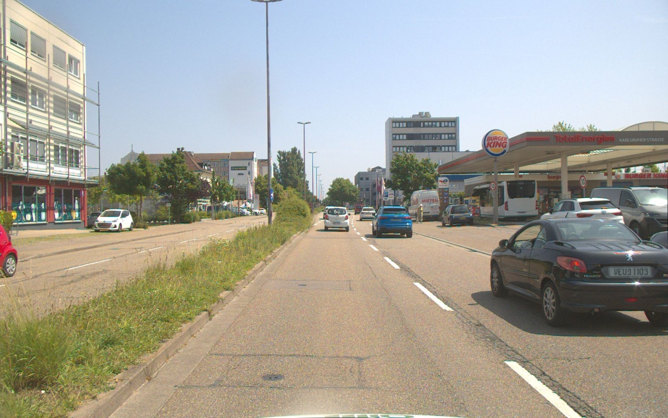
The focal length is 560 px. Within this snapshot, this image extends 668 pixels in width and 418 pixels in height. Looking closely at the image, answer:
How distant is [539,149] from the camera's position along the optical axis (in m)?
40.9

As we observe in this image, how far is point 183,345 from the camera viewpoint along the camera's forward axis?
608cm

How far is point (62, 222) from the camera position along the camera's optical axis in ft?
137

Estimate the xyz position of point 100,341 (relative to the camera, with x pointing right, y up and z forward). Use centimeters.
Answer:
(-229, -124, 538)

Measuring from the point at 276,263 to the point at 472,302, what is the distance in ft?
23.7

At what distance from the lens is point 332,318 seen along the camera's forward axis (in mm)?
7941

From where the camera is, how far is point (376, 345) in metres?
6.48

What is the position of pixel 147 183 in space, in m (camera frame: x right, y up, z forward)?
(-14.89, 1.61, 43.54)

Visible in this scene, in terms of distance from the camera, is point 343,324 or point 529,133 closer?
point 343,324

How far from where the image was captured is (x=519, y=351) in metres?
6.27

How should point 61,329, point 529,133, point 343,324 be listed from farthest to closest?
point 529,133 > point 343,324 > point 61,329

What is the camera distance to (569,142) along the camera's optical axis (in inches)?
1469

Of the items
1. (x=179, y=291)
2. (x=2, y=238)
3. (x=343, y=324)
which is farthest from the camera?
(x=2, y=238)

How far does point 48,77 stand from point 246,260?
3350cm

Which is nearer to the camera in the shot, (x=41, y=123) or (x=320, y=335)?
(x=320, y=335)

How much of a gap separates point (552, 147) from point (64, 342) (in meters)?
39.1

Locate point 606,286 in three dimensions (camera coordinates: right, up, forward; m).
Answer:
(3.06, -0.88, 6.45)

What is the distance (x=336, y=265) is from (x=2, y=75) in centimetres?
2943

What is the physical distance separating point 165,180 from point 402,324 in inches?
1949

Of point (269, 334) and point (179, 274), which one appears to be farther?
point (179, 274)

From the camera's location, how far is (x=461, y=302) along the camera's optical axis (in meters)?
9.43

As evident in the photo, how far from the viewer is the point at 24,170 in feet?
115

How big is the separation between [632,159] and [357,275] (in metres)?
44.9
